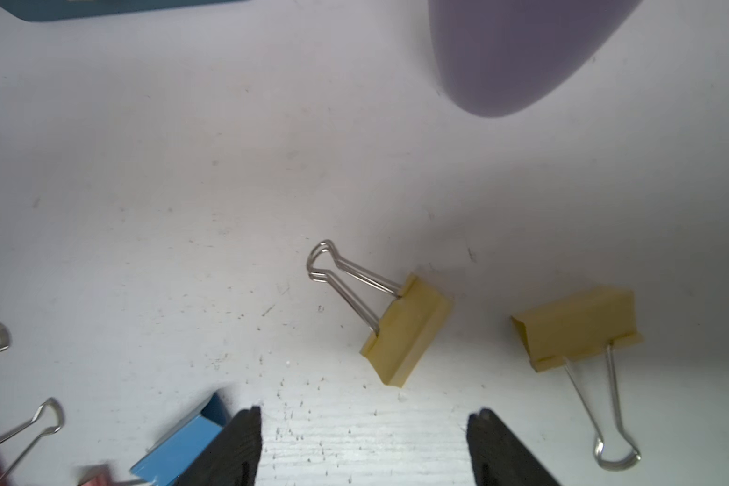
How far forward until the jaws are level with the blue clip at 172,455?
[A] 4 mm [B] 20 mm [C] 42 mm [D] 9 mm
C
Could you tell me how far to the left or right the yellow clip at 403,334 is from the fingers?
[A] 21 mm right [B] 21 mm left
A
To get the tool pointing straight at the blue clip at 172,455, which way do I go and by how much?
[A] 104 mm left; 84 mm up [B] 104 mm right; 84 mm down [C] 104 mm left; 84 mm down [D] 104 mm right; 84 mm up
C
how far till the fingertips are even with the yellow clip at 403,334
[A] 35 mm [B] 11 mm [C] 65 mm [D] 19 mm
C
